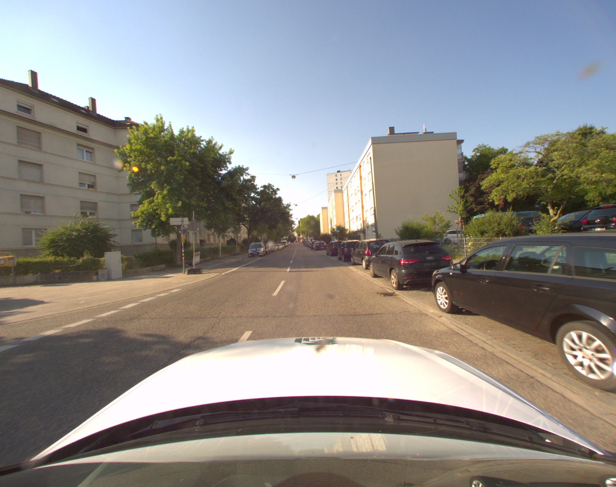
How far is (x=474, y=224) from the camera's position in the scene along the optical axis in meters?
14.3

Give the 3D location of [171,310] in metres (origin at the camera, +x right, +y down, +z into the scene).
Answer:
(-3.32, 1.60, 6.34)

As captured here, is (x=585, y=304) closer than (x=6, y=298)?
Yes

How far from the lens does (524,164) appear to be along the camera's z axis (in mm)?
11039

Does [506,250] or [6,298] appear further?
[6,298]

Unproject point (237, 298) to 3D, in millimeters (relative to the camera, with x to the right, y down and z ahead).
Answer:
(-1996, 1540, 7398)

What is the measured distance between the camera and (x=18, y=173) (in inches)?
909

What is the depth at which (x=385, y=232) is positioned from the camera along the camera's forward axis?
3724cm

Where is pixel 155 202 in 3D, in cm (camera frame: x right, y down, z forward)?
(-1121, -296, 1916)

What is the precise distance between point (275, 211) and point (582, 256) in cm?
4188

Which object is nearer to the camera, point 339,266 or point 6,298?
point 6,298

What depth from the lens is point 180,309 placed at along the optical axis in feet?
20.8

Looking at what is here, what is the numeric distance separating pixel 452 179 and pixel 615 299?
4043cm

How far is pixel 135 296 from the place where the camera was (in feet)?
28.2

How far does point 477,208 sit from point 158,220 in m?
37.1

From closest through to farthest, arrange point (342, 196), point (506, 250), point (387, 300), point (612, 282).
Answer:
point (612, 282) → point (506, 250) → point (387, 300) → point (342, 196)

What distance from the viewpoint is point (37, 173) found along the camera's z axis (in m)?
24.4

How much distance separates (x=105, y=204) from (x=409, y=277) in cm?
3461

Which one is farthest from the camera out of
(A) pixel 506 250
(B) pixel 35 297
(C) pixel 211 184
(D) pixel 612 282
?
(C) pixel 211 184

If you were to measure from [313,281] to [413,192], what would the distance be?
32.0 m

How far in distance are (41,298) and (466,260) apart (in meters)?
13.3

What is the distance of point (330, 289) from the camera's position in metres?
8.57

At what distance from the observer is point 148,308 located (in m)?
6.57
